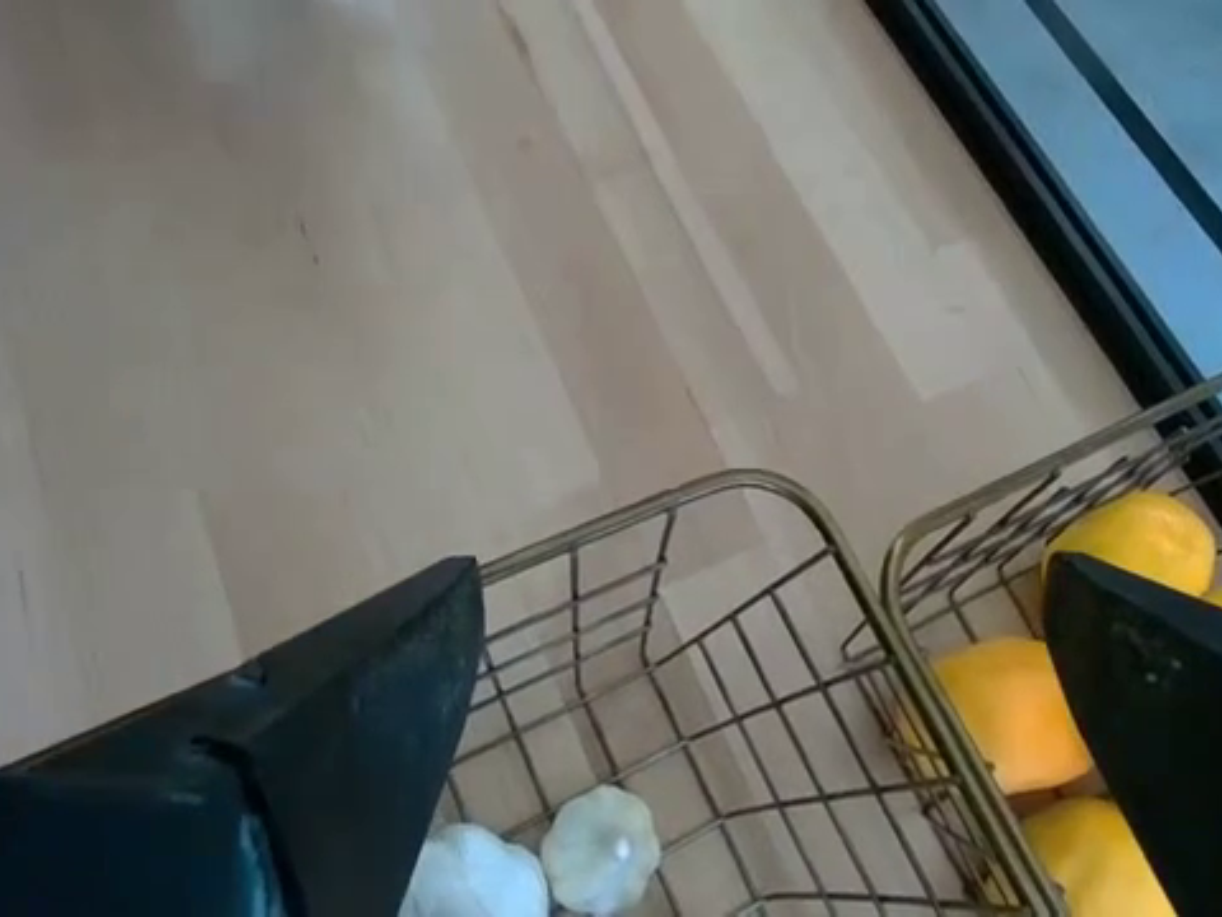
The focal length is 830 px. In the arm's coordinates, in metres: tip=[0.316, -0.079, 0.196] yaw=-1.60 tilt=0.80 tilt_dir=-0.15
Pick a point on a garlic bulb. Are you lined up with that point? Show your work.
Garlic bulb: pixel (604, 849)
Spot straight below the gripper: (631, 747)
Gap right in the picture ≈ -0.009 m
Gap up in the picture ≈ -0.032 m
Picture right, in the arm's axes = (cos(yaw), sin(yaw)) = (cos(-1.60), sin(-1.60)) = (-0.029, -1.000)
Picture up, in the arm's axes = (-sin(yaw), cos(yaw)) = (1.000, -0.029)
Move = gap right * picture right + gap up * picture up = -0.009 * (-0.029, -1.000) + (-0.032) * (1.000, -0.029) = (-0.032, 0.010) m
Target = tip + move = (0.316, -0.079) + (-0.032, 0.010) = (0.284, -0.069) m
Length of the move = sqrt((-0.032)^2 + 0.010^2) = 0.034 m
Lined up (within 0.02 m)? 0.034 >= 0.02, so no
